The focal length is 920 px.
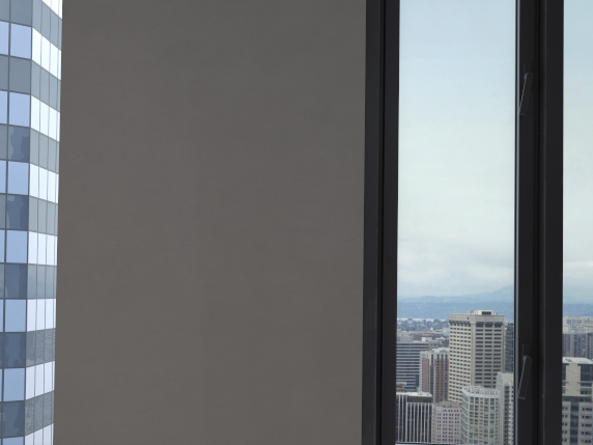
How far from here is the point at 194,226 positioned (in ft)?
9.71

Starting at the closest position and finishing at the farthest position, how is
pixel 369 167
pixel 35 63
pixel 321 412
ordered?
1. pixel 321 412
2. pixel 369 167
3. pixel 35 63

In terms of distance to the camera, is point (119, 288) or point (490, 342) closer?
point (119, 288)

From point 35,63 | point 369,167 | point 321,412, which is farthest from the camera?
point 35,63

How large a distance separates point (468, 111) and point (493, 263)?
22.0 inches

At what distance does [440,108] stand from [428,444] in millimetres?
1214

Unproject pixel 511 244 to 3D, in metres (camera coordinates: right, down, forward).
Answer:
(0.77, 0.08, 3.36)

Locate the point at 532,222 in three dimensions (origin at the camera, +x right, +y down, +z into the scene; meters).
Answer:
(0.83, 0.00, 3.32)

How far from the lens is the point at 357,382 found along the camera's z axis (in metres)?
2.89

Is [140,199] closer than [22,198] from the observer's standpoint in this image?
Yes

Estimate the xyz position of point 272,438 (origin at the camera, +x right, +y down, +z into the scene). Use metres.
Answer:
(-0.08, 0.68, 2.89)

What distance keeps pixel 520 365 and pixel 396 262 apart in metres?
0.56

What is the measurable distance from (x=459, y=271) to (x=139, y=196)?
1194 millimetres

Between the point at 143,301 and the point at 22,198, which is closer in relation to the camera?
the point at 143,301

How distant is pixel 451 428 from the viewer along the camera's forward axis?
3.32 meters

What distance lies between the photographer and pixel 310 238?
2.94 metres

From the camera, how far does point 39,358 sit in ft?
11.2

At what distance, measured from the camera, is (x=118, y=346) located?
9.65ft

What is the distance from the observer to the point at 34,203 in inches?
137

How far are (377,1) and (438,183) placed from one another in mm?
681

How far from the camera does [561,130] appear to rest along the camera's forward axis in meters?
3.26

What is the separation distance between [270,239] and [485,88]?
1043mm

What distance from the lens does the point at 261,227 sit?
295cm
